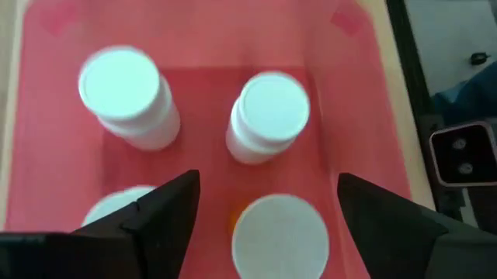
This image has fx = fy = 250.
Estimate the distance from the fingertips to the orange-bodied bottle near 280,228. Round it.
2 centimetres.

